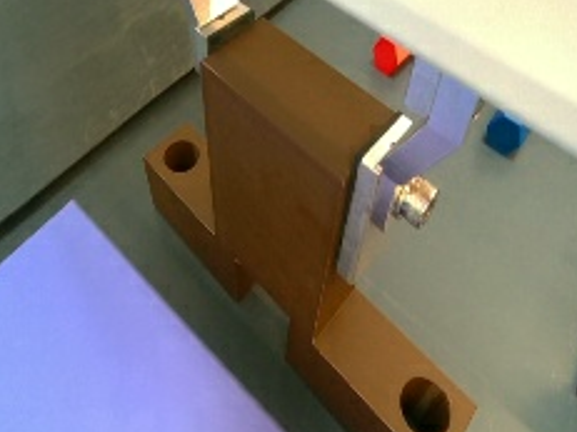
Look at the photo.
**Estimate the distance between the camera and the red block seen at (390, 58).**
about 28.4 centimetres

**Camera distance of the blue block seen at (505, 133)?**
about 24.9 centimetres

